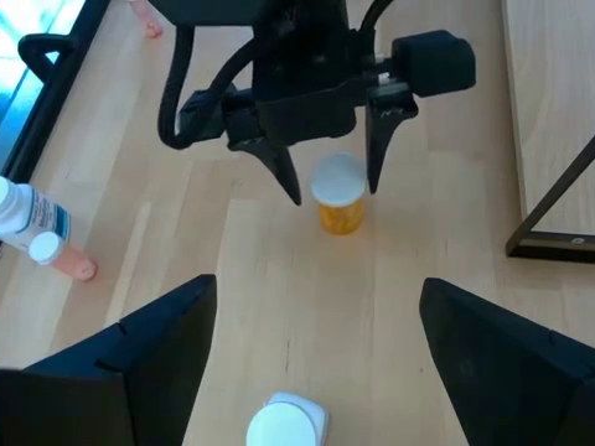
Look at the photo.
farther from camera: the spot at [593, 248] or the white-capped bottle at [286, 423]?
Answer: the spot at [593, 248]
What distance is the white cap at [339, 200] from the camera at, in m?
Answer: 0.303 meters
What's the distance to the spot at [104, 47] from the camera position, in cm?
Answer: 52.6 centimeters
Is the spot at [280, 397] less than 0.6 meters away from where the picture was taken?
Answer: yep
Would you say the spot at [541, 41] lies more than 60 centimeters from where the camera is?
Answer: nope
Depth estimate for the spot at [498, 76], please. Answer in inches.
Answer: 16.3 inches
